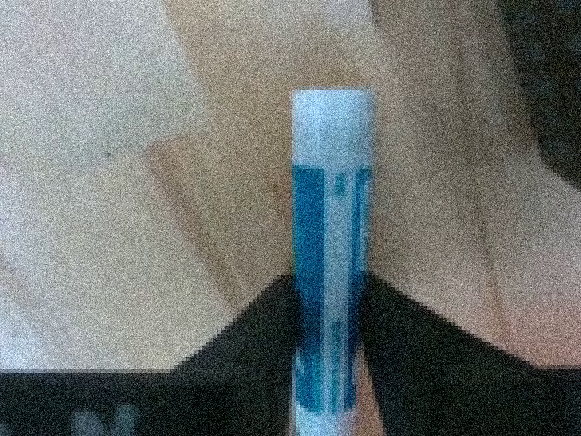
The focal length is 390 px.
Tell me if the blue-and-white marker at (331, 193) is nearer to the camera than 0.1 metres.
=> yes
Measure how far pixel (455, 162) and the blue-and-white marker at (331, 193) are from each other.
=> 0.038 metres
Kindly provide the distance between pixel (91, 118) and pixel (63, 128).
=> 0.008 metres
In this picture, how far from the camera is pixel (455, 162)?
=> 0.100 metres
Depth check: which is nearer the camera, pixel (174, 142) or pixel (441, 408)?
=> pixel (441, 408)
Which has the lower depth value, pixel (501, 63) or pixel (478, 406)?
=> pixel (478, 406)
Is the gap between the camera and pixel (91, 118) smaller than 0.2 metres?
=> yes
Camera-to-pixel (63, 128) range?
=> 0.098 metres
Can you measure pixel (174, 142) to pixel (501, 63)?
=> 0.081 metres
